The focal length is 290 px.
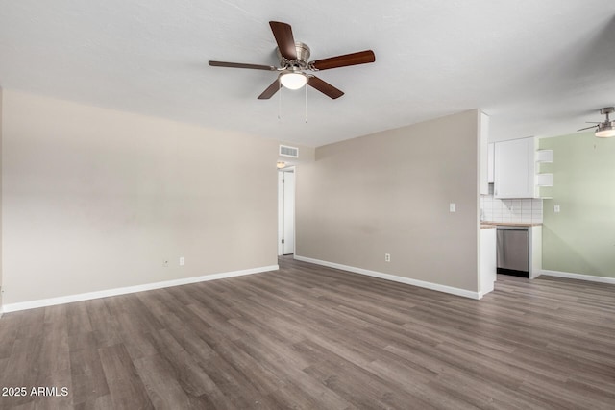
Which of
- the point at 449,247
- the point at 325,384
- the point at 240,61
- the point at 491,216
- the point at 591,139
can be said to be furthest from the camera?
the point at 491,216

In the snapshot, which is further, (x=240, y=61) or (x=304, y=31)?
(x=240, y=61)

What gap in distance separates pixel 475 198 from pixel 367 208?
5.85 feet

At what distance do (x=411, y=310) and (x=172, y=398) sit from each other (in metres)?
2.59

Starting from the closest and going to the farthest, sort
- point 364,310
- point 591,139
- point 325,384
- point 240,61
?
point 325,384, point 240,61, point 364,310, point 591,139

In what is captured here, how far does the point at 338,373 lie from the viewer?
82.7 inches

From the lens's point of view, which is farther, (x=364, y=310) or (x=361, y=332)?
(x=364, y=310)

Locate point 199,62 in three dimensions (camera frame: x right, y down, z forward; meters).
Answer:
(-0.97, -1.27, 2.62)

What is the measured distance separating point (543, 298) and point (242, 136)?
511 cm

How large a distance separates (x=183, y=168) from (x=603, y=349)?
17.0ft

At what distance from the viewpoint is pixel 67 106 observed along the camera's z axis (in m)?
3.61

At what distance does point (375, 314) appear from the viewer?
3264 mm

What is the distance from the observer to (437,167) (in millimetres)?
4270

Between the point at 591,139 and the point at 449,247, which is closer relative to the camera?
the point at 449,247

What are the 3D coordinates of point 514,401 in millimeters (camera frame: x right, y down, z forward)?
(1280, 1218, 1804)

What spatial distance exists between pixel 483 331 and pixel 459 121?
2.68 metres

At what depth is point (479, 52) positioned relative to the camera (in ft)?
7.91

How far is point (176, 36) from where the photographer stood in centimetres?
220

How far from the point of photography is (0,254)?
10.6 ft

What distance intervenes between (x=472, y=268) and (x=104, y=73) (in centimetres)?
479

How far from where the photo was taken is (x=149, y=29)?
6.97ft

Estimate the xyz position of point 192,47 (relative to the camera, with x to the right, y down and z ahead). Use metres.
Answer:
(-0.93, -1.28, 2.37)

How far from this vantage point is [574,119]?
427cm
